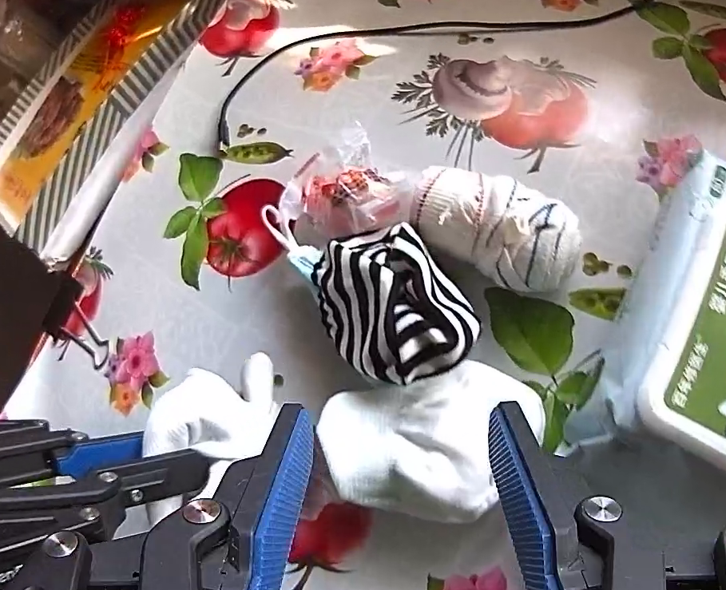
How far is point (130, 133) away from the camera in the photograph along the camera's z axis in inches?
15.69

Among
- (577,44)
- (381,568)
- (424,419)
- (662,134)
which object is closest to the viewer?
(424,419)

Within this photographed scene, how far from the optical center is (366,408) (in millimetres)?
204

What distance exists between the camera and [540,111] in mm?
263

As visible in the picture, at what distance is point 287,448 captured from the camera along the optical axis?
105mm

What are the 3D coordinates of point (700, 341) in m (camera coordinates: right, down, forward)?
(0.115, 0.016, 0.139)

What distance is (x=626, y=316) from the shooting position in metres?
0.179

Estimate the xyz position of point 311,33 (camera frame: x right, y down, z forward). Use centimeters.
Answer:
(-4.3, -20.4, 34.6)

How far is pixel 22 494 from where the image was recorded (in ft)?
0.410

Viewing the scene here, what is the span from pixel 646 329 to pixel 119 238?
13.70 inches

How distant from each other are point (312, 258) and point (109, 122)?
283 mm

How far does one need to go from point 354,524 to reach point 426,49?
0.977 ft

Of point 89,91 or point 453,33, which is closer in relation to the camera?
point 453,33

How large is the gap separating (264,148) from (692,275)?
269 mm

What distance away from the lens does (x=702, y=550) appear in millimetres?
63

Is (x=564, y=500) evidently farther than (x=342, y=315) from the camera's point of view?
No

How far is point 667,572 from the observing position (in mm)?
62

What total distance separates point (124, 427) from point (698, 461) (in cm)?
31.1

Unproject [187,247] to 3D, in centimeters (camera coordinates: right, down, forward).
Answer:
(-11.8, -3.1, 31.4)

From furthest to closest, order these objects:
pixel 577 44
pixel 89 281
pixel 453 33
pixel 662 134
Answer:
1. pixel 89 281
2. pixel 453 33
3. pixel 577 44
4. pixel 662 134

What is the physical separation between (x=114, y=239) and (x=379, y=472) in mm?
277

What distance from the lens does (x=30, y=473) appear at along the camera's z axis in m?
0.166

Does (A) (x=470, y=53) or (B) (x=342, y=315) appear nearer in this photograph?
(B) (x=342, y=315)
